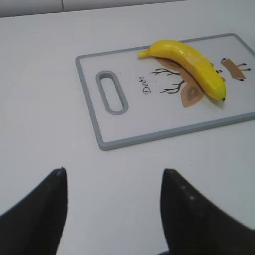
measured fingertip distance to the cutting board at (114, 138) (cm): 28
